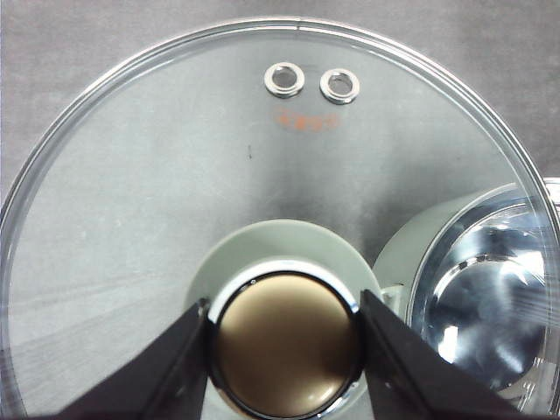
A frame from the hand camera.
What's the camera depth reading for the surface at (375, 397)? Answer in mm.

~104 mm

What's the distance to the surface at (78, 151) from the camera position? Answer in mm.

~433 mm

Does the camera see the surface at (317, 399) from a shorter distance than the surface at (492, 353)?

yes

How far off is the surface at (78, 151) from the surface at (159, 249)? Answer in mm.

~140 mm

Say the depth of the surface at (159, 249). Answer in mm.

~418 mm

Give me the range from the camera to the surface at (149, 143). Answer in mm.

~439 mm

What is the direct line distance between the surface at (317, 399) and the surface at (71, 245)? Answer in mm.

~386 mm

